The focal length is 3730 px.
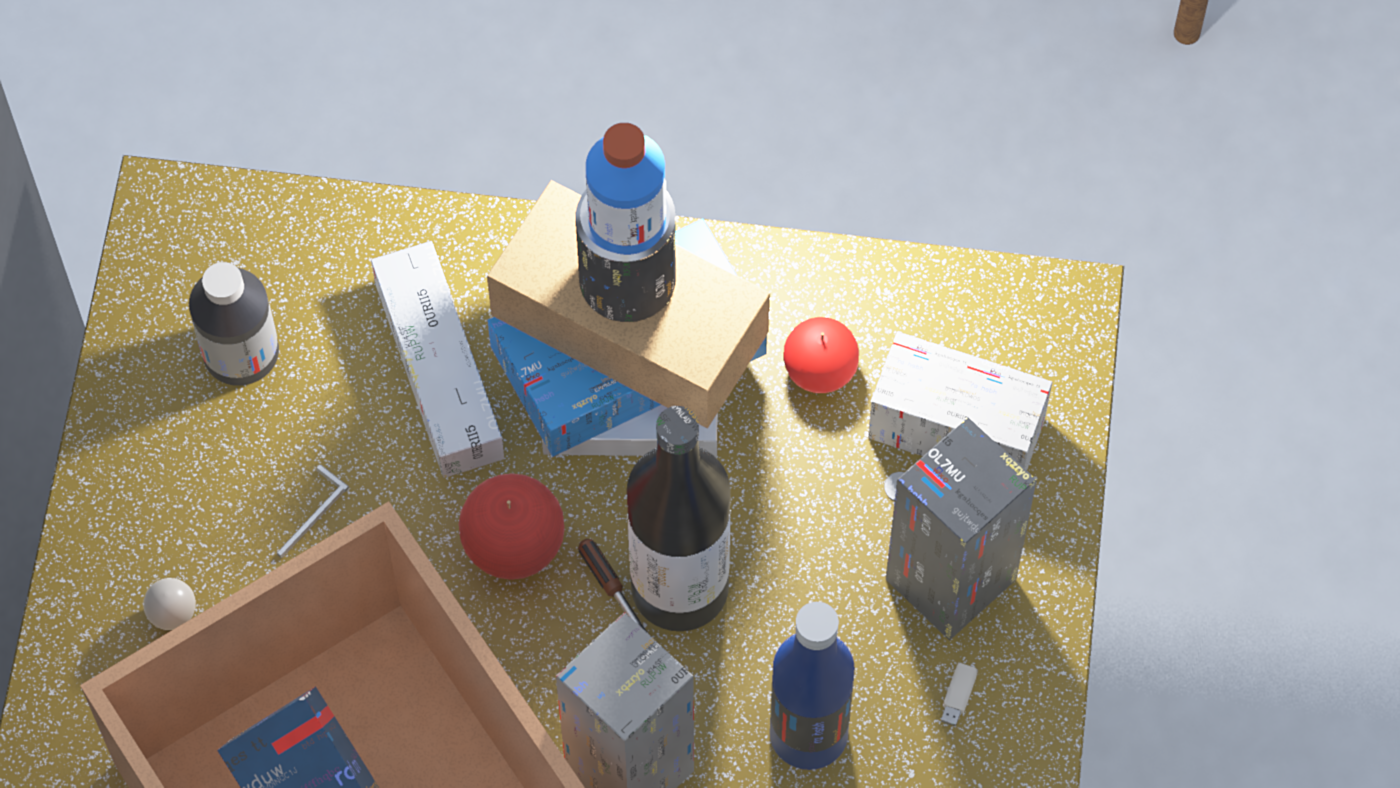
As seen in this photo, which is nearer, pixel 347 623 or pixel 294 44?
pixel 347 623

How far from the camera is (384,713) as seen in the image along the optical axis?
9.342 ft

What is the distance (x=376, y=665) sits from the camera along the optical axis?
286.4 cm

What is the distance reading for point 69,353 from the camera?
334.6 centimetres

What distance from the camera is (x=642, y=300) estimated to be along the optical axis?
2.788m

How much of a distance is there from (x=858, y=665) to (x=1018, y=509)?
20.8cm

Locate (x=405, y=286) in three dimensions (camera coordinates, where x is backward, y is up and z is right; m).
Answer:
(-2.957, 0.085, -0.233)

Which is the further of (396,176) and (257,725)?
(396,176)

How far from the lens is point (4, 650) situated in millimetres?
3225

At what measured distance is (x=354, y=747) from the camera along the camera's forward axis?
2.836 meters

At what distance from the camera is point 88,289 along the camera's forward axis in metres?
3.720

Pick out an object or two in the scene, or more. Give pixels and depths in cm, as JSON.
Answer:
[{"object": "bottle", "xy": [233, 325], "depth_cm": 288.3}]

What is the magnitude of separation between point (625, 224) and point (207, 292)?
1.229ft

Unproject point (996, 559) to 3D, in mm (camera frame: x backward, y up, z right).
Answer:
(-2802, -124, 223)

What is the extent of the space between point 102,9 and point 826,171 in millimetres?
770

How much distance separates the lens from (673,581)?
9.141 ft

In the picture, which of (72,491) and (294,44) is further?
(294,44)

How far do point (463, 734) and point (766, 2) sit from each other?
4.073 feet
